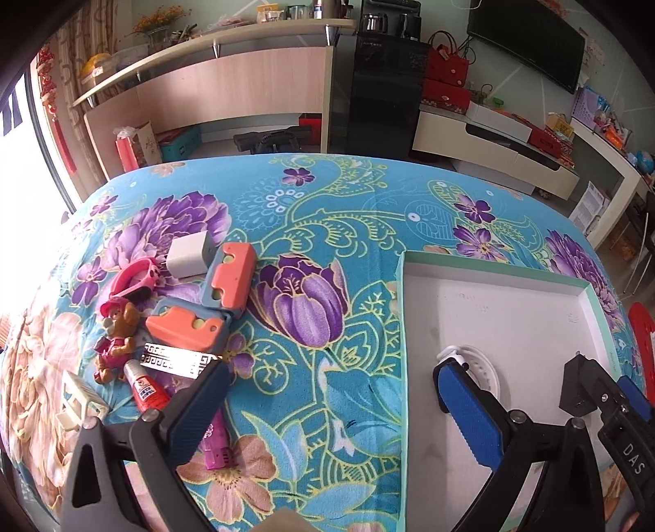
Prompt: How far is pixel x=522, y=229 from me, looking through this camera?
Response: 290mm.

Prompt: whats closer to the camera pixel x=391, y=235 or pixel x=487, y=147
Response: Pixel x=391, y=235.

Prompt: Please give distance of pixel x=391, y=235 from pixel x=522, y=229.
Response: 226mm.

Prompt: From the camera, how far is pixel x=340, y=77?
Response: 1001mm.

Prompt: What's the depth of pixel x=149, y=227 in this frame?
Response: 259mm.

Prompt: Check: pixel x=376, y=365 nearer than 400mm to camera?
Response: Yep.

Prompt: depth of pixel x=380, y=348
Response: 189mm.

